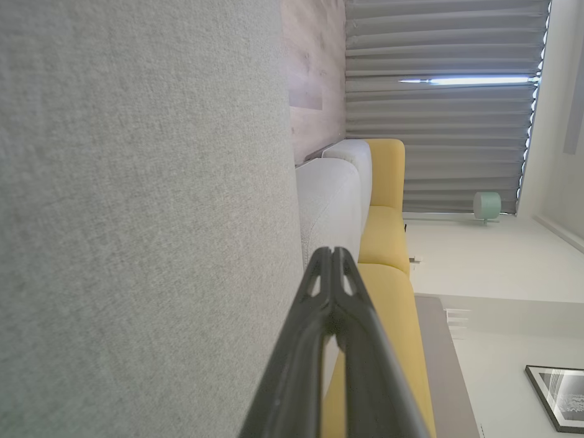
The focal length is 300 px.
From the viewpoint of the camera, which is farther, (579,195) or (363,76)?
(363,76)

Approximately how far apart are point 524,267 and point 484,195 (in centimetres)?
102.7

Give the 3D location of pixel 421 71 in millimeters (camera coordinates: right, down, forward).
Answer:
(1401, -1609, 3181)

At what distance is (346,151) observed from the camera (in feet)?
6.03

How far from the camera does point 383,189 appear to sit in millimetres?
2761

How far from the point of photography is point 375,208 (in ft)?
8.87

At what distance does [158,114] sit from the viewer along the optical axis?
0.16 meters

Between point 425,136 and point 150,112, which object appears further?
point 425,136

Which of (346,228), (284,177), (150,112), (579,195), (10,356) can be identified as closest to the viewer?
(10,356)

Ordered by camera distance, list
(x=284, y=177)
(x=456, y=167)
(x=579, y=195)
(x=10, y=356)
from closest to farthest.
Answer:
(x=10, y=356) < (x=284, y=177) < (x=579, y=195) < (x=456, y=167)

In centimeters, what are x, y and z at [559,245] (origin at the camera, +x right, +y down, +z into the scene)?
(244.0, 23.8, 244.3)

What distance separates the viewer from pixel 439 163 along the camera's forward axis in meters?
3.39

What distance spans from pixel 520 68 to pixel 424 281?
2.62 meters

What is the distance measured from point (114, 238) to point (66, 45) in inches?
2.96

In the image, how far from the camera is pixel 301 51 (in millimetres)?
1736

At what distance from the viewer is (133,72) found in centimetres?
14.8

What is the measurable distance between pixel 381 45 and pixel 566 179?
7.851 ft

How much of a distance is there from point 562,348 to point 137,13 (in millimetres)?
2485

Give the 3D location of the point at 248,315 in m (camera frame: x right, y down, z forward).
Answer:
(-0.036, 0.080, 0.253)

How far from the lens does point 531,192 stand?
124.21 inches

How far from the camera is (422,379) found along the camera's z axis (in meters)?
0.96

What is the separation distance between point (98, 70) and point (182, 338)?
0.14m

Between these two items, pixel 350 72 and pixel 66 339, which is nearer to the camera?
pixel 66 339
